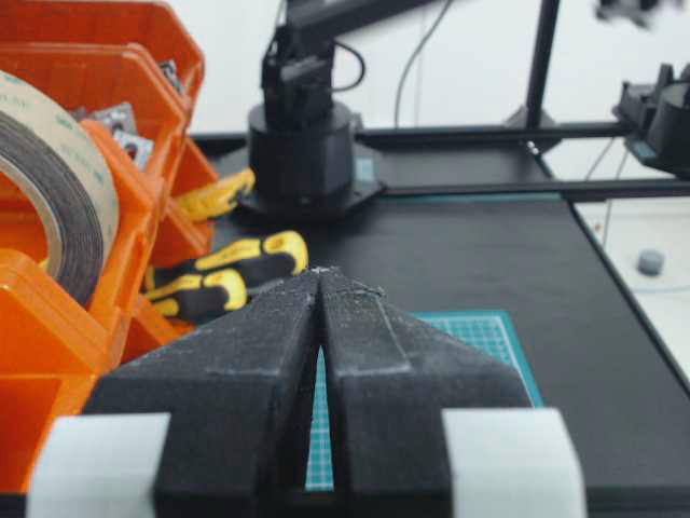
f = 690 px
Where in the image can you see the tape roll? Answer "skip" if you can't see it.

[54, 183]

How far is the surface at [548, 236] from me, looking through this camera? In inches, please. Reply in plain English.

The camera is 28.0 inches from the surface at [548, 236].

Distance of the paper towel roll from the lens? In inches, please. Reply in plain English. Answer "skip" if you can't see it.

skip

